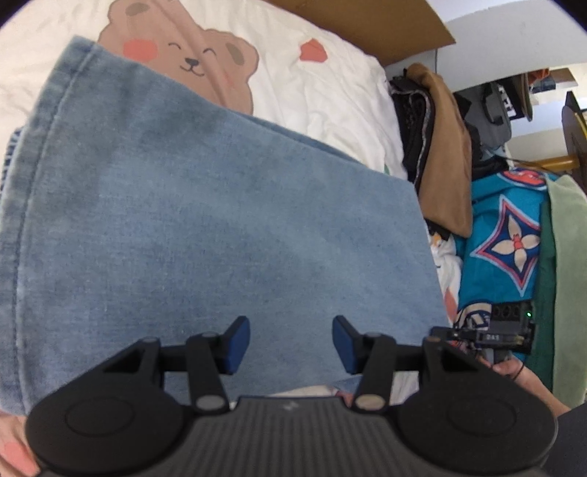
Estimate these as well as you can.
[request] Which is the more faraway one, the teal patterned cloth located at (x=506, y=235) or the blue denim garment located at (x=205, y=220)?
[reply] teal patterned cloth
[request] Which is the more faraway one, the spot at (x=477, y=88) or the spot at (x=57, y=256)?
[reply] spot at (x=477, y=88)
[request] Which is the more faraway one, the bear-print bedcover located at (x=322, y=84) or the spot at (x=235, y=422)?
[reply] bear-print bedcover located at (x=322, y=84)
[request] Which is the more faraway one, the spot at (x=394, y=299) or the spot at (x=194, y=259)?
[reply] spot at (x=394, y=299)
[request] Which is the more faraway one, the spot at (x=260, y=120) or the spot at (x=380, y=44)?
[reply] spot at (x=380, y=44)
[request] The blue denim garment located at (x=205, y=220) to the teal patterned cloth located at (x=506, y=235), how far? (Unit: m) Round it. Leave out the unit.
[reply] 0.61
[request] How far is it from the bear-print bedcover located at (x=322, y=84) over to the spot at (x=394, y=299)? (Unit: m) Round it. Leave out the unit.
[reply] 0.31
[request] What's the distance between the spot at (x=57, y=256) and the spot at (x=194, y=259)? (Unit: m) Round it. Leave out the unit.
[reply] 0.09
